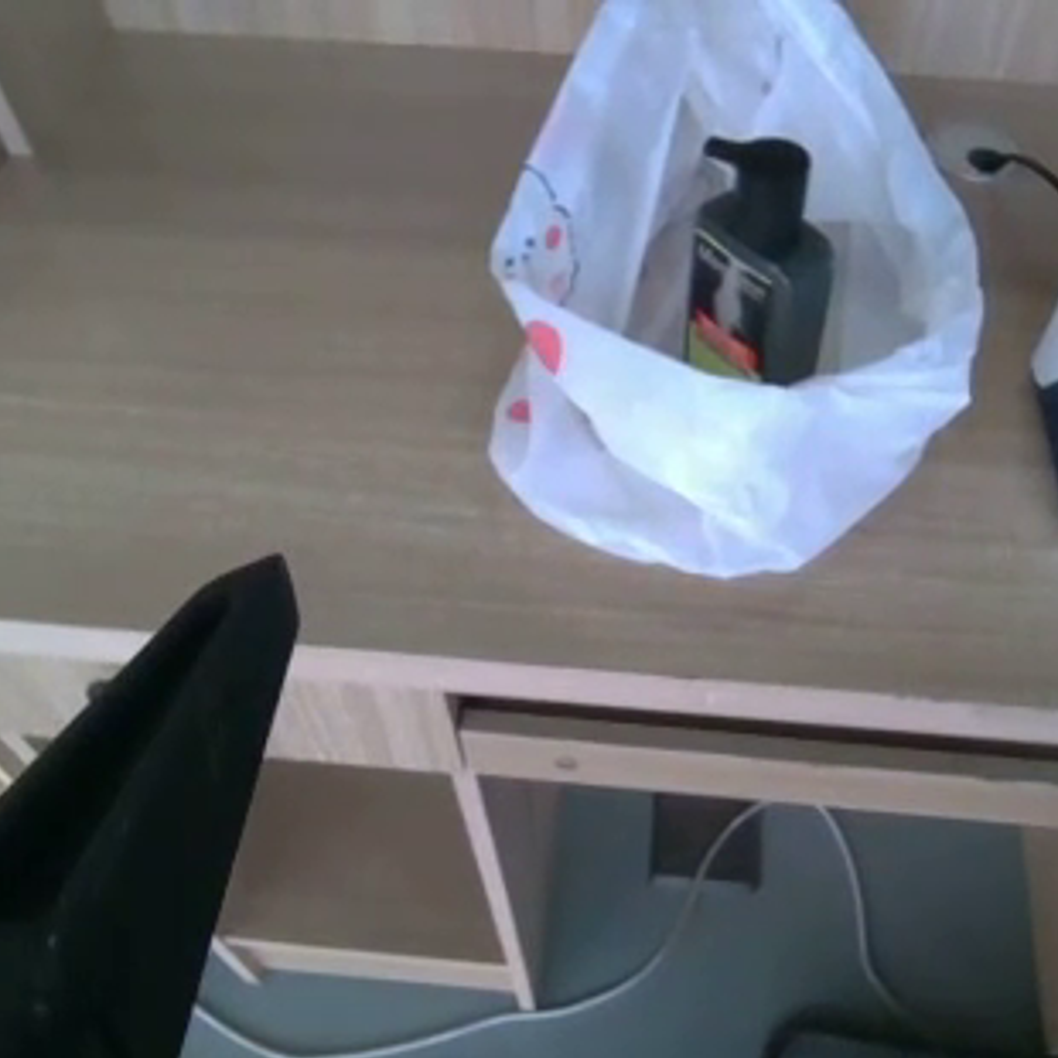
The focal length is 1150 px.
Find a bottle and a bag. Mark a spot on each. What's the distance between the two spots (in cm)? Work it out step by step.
Bottle: at (762, 267), depth ≈ 46.9 cm
Bag: at (701, 472), depth ≈ 44.3 cm
Difference across the image ≈ 9.2 cm
Depth difference = 46.9 - 44.3 = 2.6 cm
Total distance = sqrt(difference across the image^2 + depth difference^2) = sqrt(9.2^2 + 2.6^2) = 9.6 cm
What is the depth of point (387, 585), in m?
0.489
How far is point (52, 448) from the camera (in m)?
0.533
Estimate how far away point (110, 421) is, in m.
0.543
